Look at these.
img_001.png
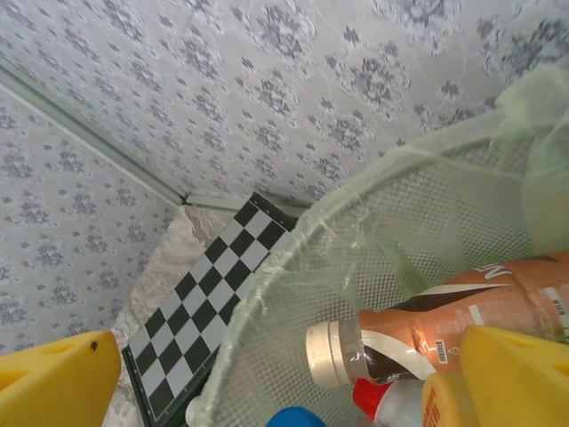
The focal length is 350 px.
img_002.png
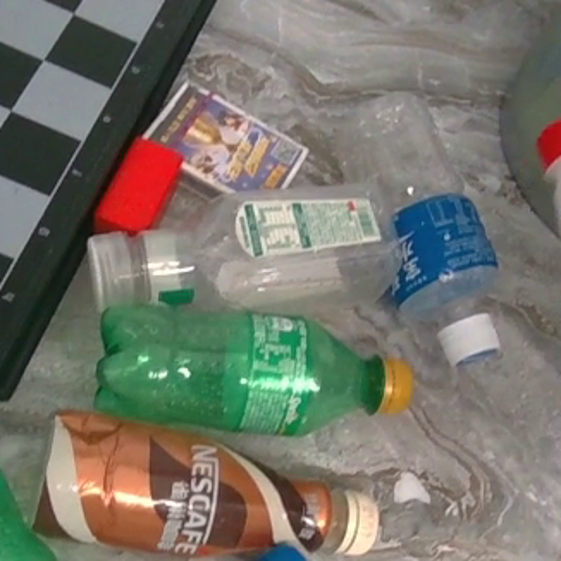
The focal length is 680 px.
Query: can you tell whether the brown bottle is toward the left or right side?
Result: left
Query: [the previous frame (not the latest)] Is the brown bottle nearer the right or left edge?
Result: right
